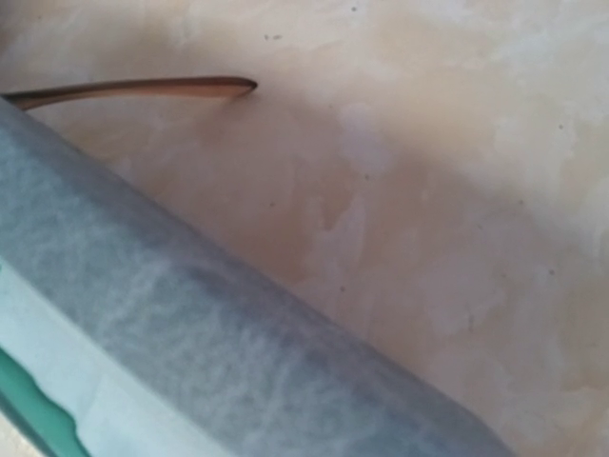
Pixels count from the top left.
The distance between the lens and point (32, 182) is 6.8 cm.
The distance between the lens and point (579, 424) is 12.4 cm.
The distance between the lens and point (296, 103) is 15.6 cm.
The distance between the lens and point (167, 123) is 16.1 cm.
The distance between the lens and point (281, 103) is 15.6 cm.
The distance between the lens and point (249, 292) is 7.1 cm.
